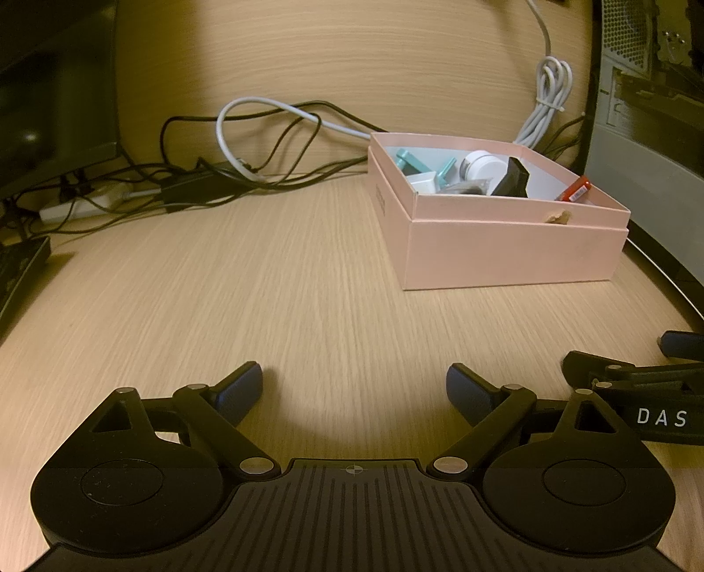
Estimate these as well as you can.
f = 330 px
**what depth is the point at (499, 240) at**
The depth is 19.6cm.

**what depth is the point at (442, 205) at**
The depth is 18.3cm.

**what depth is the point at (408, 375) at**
The depth is 16.3cm.

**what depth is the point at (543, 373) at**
The depth is 15.9cm.

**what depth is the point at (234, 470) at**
The depth is 5.9cm.

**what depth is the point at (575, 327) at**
The depth is 18.7cm.

